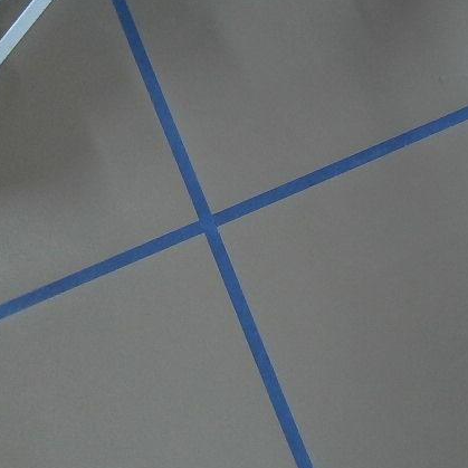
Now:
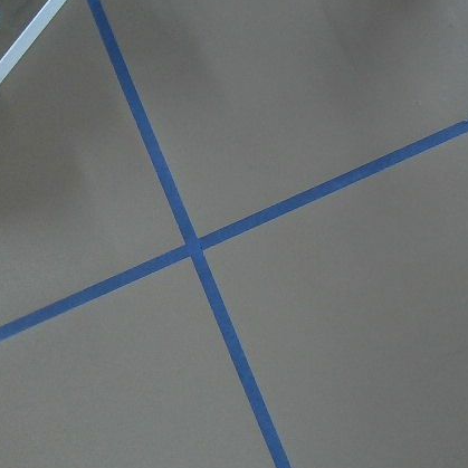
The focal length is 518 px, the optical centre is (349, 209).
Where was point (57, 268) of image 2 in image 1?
[68, 243]
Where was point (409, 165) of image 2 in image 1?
[431, 143]
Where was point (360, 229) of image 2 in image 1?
[379, 208]
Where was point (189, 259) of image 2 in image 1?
[203, 235]
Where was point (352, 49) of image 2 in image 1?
[374, 22]
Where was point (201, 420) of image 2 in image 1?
[214, 400]
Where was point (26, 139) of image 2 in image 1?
[36, 109]
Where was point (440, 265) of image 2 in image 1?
[462, 246]
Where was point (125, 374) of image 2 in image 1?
[137, 352]
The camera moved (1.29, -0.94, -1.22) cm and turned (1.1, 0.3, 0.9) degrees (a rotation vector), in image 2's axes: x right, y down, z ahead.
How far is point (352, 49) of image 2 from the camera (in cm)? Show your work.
Match in image 1: (374, 22)
Lens distortion: small
Without the rotation = (374, 22) rotated by (-1.1, -0.3, -0.9) degrees = (368, 33)
Disparity in x = 368 − 352 = 16 px
Pixels from centre = 368 − 349 = 19 px
Depth = (focal length × move right − pixels from centre × move ahead) / disparity = (518 × 1.29 − 19 × (-1.22)) / 16 = (668.22 − (-23.18)) / 16 = 691.4 / 16 = 43.2 cm
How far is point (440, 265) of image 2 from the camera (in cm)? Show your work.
Match in image 1: (462, 246)
Lens distortion: small
Without the rotation = (462, 246) rotated by (-1.1, -0.3, -0.9) degrees = (460, 254)
Disparity in x = 460 − 440 = 20 px
Pixels from centre = 460 − 349 = 111 px
Depth = (focal length × move right − pixels from centre × move ahead) / disparity = (518 × 1.29 − 111 × (-1.22)) / 20 = (668.22 − (-135.42)) / 20 = 803.64 / 20 = 40.2 cm
